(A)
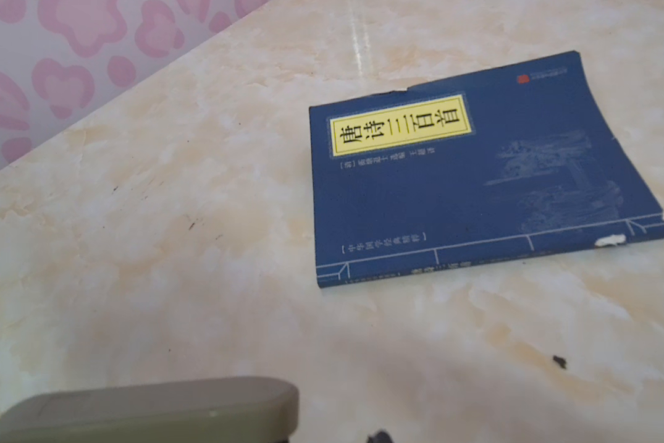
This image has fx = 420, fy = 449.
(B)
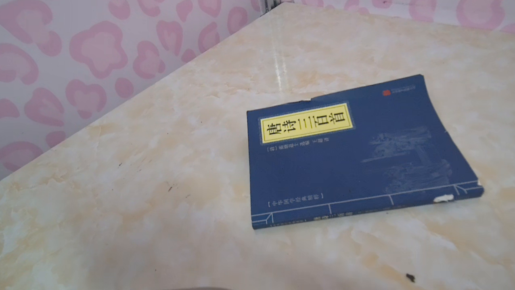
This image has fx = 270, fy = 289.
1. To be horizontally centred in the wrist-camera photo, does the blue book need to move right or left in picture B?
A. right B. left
B
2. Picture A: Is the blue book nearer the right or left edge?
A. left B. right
B
